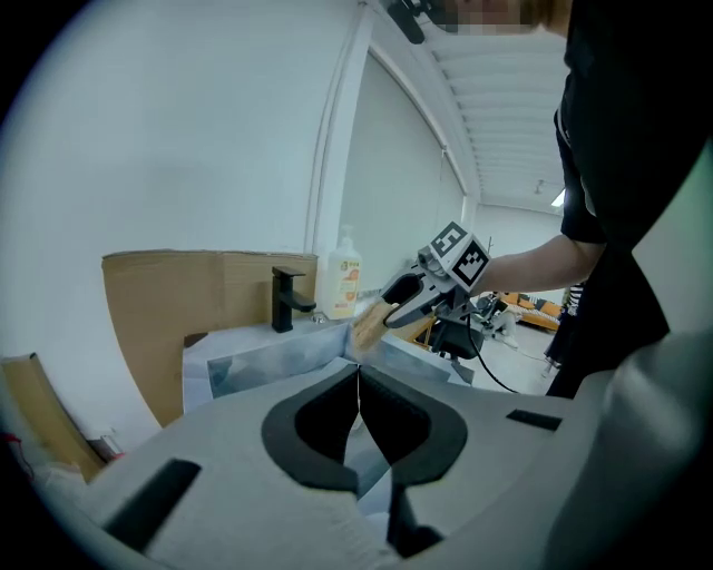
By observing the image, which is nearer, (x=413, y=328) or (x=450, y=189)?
(x=413, y=328)

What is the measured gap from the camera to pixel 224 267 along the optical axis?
362 millimetres

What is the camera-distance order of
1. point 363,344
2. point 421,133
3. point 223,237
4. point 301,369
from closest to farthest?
1. point 363,344
2. point 223,237
3. point 301,369
4. point 421,133

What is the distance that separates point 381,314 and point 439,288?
9.8 centimetres

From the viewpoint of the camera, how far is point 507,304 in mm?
1705

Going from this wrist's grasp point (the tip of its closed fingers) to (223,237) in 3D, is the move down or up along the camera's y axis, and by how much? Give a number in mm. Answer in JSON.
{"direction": "up", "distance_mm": 172}

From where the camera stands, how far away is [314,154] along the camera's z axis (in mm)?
495

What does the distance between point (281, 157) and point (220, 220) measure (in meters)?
0.266

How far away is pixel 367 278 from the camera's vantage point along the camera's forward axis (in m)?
1.138

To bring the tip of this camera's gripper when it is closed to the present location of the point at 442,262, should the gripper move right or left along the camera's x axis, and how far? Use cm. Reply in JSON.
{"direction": "right", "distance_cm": 11.5}

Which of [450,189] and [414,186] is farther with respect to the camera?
[450,189]

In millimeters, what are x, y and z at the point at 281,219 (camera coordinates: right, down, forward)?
(-231, -195, 475)

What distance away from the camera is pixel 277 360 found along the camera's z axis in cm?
37.5

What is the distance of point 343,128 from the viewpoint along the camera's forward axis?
0.515 m

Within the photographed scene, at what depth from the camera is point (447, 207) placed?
84.56 inches

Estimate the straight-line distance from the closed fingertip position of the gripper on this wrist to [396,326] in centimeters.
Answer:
16.0

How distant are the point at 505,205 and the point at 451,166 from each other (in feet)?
5.813

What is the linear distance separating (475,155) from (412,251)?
7.696 feet

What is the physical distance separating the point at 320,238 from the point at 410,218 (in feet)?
3.743

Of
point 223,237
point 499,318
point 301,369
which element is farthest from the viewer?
point 499,318

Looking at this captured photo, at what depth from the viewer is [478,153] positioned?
1939 mm

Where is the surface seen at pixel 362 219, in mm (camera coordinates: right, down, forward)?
(39, -387, 989)

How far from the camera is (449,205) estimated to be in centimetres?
222.8

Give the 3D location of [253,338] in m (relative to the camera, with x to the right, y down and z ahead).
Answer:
(-0.251, 0.138, 0.362)

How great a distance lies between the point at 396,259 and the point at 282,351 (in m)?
1.169

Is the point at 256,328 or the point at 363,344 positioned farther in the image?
the point at 256,328

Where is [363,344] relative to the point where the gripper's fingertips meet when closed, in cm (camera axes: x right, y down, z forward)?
(0.5, 5.0, 15.9)
